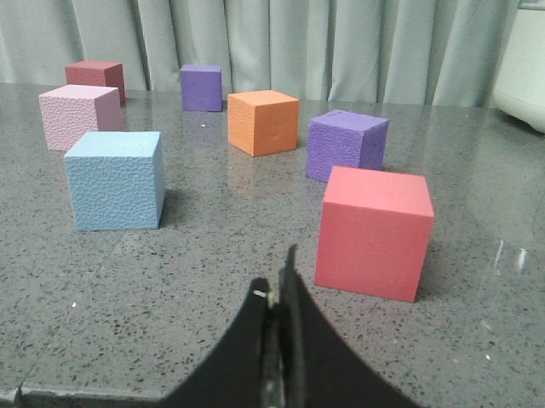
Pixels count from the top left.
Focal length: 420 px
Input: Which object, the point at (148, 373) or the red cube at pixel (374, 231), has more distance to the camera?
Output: The red cube at pixel (374, 231).
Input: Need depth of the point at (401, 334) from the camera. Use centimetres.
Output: 22.9 centimetres.
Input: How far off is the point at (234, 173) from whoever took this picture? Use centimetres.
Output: 42.8 centimetres.
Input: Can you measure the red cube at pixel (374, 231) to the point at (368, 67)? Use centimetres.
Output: 55.5 centimetres.
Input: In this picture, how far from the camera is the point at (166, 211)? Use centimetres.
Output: 34.9 centimetres.
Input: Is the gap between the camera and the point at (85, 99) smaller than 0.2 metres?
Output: No.
